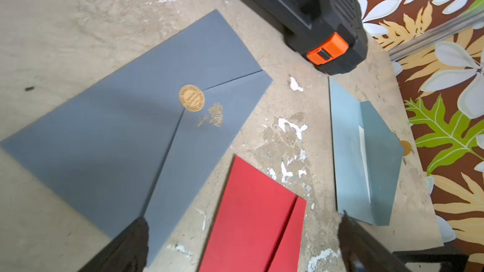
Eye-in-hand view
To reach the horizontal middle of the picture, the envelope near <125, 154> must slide right.
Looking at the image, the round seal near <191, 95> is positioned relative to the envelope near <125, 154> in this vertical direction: up.
